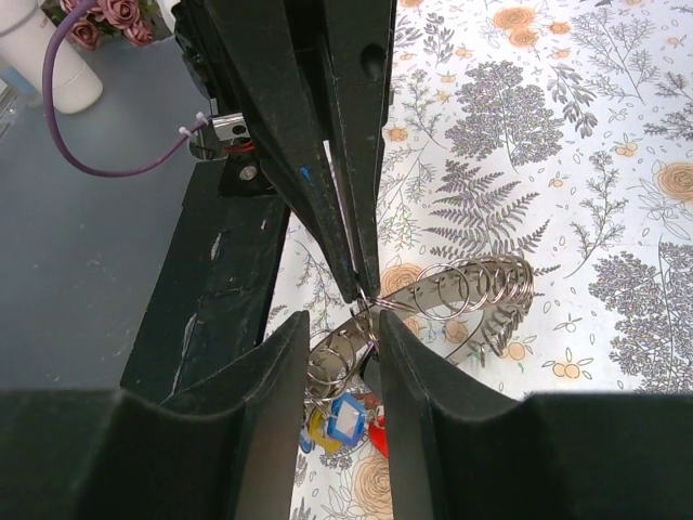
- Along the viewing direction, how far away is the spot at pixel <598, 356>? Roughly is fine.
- Maybe 0.28 metres.
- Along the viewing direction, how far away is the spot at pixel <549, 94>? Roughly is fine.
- Maybe 0.41 metres.
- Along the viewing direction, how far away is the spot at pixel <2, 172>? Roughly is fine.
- Maybe 0.59 metres.
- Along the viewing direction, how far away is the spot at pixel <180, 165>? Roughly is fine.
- Maybe 0.50 metres.
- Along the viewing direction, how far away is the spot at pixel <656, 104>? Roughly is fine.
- Maybe 0.38 metres.
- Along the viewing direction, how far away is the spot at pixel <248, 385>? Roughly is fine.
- Maybe 0.08 metres.
